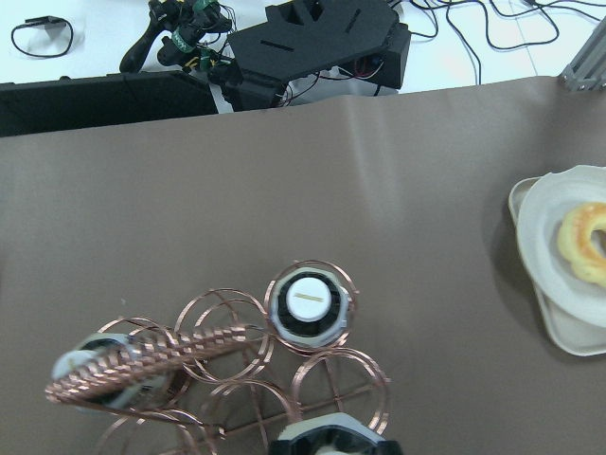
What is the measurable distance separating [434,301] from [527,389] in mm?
133

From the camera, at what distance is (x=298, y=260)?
54.4 cm

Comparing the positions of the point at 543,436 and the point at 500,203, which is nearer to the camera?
the point at 543,436

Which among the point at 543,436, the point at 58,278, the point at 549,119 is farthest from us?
the point at 549,119

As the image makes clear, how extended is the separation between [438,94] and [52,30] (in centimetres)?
70.4

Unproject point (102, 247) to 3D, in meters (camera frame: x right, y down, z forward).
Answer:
(-0.257, 0.023, 0.565)

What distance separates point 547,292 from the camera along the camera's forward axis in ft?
1.624

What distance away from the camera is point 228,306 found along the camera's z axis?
20.66 inches

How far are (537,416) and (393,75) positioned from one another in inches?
19.44

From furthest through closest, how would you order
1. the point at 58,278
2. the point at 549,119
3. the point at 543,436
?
the point at 549,119, the point at 58,278, the point at 543,436

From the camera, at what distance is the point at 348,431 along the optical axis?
0.171 m

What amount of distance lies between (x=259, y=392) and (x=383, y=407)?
0.137m

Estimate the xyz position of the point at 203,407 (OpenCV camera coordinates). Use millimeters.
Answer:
(-112, 197, 490)

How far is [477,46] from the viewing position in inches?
29.62

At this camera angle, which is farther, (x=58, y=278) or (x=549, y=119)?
(x=549, y=119)

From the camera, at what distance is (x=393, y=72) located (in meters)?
0.669

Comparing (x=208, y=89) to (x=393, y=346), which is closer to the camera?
(x=393, y=346)

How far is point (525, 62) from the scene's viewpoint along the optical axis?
2.414 ft

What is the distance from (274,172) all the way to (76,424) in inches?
14.87

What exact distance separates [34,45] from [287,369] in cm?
74.8

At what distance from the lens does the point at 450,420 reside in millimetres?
471

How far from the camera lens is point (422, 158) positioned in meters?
0.584

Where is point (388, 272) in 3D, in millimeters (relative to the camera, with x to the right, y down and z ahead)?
(103, 51, 532)
